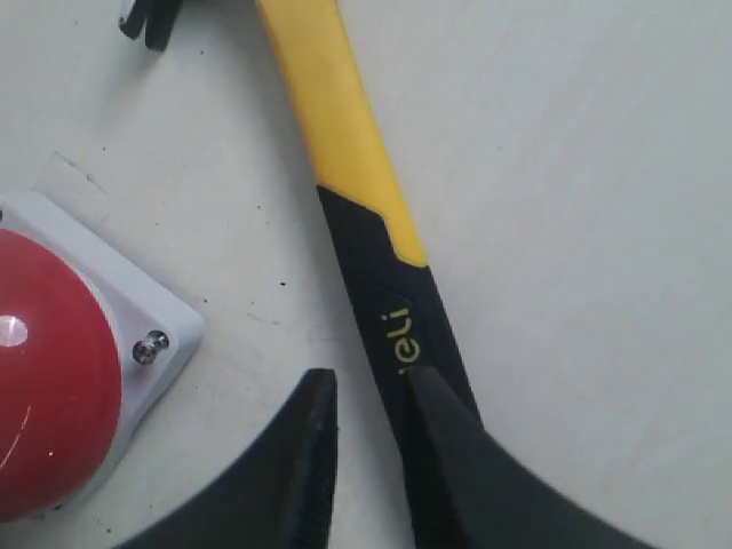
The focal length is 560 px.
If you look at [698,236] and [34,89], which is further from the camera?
[34,89]

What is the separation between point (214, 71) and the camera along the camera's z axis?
0.669 feet

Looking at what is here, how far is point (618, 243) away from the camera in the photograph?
0.192 metres

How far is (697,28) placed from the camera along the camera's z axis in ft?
0.602

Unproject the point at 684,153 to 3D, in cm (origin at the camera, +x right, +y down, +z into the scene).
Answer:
(10.5, -3.3, 18.8)

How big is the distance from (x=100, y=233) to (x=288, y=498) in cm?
17.2

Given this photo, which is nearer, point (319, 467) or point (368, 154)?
point (319, 467)

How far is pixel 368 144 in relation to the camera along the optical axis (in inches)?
7.04

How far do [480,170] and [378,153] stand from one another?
0.039m

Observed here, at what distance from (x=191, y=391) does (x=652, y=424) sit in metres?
0.165

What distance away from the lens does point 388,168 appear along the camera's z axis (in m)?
0.181

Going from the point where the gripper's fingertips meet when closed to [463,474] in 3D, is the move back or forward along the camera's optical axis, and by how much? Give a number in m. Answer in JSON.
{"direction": "back", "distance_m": 0.043}

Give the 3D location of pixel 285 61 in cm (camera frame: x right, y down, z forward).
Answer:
(-2.5, -6.0, 17.8)

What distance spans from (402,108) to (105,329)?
4.69 inches

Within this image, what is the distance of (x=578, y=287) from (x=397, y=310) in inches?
2.58

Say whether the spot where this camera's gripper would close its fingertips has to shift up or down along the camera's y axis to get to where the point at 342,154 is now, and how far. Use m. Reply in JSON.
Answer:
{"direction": "up", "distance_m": 0.065}

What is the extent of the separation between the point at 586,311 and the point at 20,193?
204 millimetres

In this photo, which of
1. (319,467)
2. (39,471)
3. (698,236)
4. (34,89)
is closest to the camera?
(319,467)

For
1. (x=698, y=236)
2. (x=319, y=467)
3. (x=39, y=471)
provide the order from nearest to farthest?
(x=319, y=467) → (x=39, y=471) → (x=698, y=236)

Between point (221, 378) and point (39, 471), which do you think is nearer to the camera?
point (39, 471)

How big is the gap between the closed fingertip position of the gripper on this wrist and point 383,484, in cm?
10.3

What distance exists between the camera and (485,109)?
19.4 centimetres

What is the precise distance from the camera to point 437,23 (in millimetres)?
194

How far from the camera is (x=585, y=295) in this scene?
19.5 centimetres

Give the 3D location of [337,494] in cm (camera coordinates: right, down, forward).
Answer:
(-1.0, 9.0, 21.3)

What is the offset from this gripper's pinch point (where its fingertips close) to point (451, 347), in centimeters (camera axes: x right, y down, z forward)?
(2.6, -0.4, 6.1)

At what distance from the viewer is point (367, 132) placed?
0.179 m
